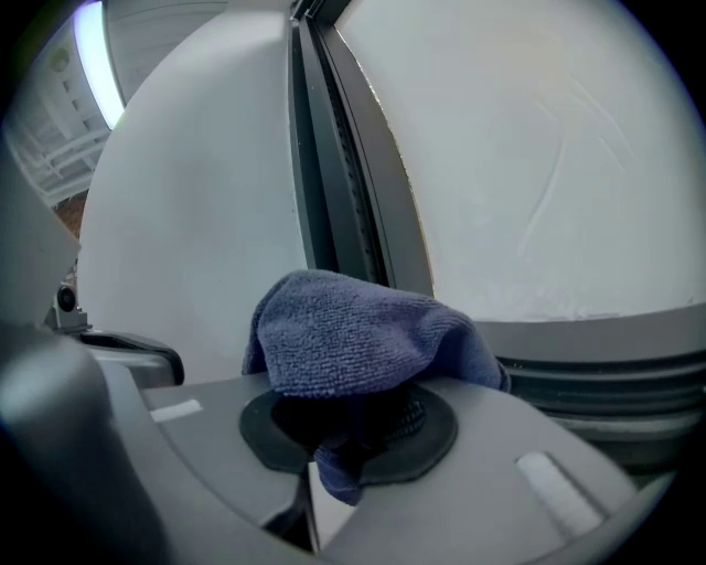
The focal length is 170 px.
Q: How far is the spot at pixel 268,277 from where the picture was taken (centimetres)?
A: 17.7 cm
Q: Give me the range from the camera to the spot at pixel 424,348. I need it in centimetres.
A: 6.7 cm
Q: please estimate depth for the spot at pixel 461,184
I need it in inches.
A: 4.5 in
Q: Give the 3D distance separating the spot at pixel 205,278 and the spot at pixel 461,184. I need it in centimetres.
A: 25.9 cm
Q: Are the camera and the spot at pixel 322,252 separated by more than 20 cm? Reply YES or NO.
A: NO
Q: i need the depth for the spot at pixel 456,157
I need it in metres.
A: 0.110 m
